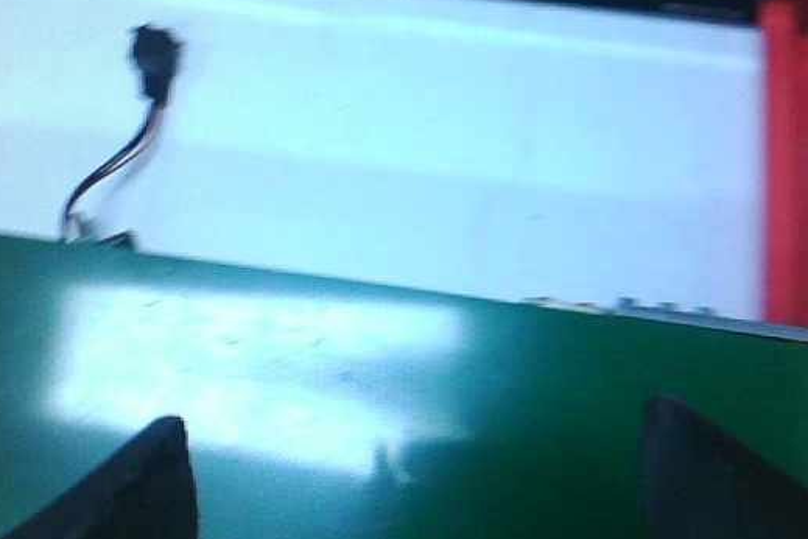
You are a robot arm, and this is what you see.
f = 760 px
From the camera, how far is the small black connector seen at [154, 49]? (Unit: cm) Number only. 38
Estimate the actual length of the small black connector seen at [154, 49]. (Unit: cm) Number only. 3
